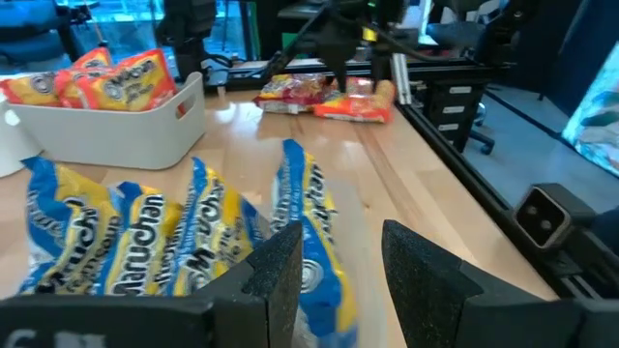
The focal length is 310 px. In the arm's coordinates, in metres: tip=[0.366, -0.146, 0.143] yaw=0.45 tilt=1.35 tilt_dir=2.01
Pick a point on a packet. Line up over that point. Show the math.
Packet: at (72, 212)
Where the gripper would land: (335, 290)
Gap right in the image ≈ -0.142 m
Gap up in the image ≈ 0.051 m
Image right, in the arm's axes = (cos(yaw), sin(yaw)) = (cos(0.45), sin(0.45)) = (0.900, 0.435)
Image up, in the arm's axes = (-sin(yaw), cos(yaw)) = (-0.435, 0.900)
Move = gap right × image right + gap up × image up = -0.142 × (0.900, 0.435) + 0.051 × (-0.435, 0.900) = (-0.150, -0.016) m
Goal = tip + move = (0.366, -0.146) + (-0.150, -0.016) = (0.216, -0.162) m
Distance to move = √((-0.150)² + (-0.016)²) = 0.151 m
Lined up before the move (within 0.02 m)? 0.151 ≥ 0.02, so no
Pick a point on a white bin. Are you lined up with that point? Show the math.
White bin: at (145, 139)
Where the gripper would land: (335, 290)
Gap right in the image ≈ -0.202 m
Gap up in the image ≈ 0.245 m
Image right, in the arm's axes = (cos(yaw), sin(yaw)) = (cos(0.45), sin(0.45)) = (0.900, 0.435)
Image up, in the arm's axes = (-sin(yaw), cos(yaw)) = (-0.435, 0.900)
Move = gap right × image right + gap up × image up = -0.202 × (0.900, 0.435) + 0.245 × (-0.435, 0.900) = (-0.288, 0.133) m
Goal = tip + move = (0.366, -0.146) + (-0.288, 0.133) = (0.078, -0.013) m
Distance to move = √((-0.288)² + 0.133²) = 0.317 m
Lined up (within 0.02 m)? 0.317 ≥ 0.02, so no
